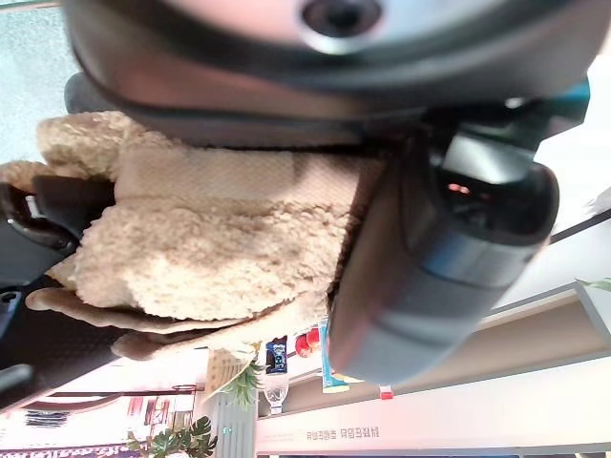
Input: From where this photo was taken, how far away is the surface at (193, 303)?
Output: 78 millimeters
Input: The surface at (383, 197) closer than 200 millimeters to the lens? (Y/N)
Output: Y
Input: Tell me the distance from the viewpoint to the surface at (284, 221).
Output: 73 millimeters
Input: i need the depth for the surface at (453, 307)
Output: 64 millimeters
